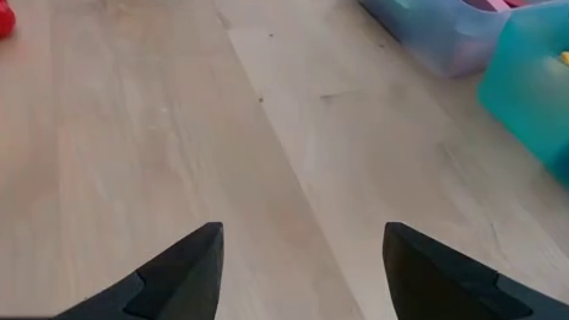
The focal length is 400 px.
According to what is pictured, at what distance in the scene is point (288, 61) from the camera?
333 mm

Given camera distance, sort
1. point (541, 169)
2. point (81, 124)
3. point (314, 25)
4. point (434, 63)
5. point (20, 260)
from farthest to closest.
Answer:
point (314, 25), point (434, 63), point (541, 169), point (81, 124), point (20, 260)

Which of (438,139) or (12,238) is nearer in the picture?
(12,238)

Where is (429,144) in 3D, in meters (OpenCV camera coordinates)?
(0.105, -0.011, 0.295)

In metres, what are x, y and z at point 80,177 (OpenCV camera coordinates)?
(-0.123, 0.010, 0.234)

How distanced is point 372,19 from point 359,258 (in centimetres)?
25.8

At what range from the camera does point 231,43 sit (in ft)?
1.110

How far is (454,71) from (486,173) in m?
0.103

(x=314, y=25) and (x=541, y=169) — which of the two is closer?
(x=541, y=169)

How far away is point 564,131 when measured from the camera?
0.906ft

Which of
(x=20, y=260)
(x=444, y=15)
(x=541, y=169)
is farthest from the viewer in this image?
(x=444, y=15)

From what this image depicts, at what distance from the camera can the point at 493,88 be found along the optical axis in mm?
318

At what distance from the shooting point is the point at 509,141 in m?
0.309

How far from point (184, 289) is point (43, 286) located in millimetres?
162

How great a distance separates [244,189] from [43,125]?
0.459 feet

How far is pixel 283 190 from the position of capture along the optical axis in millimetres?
249

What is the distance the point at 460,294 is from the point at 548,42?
1.161 ft

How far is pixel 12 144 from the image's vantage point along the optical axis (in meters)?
0.241

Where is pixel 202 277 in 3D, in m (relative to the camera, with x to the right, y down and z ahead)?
(-0.017, 0.025, 0.083)

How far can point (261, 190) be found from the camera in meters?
0.247

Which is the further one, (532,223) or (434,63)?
(434,63)

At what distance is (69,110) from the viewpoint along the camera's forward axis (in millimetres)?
265

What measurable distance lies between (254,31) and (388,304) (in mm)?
252
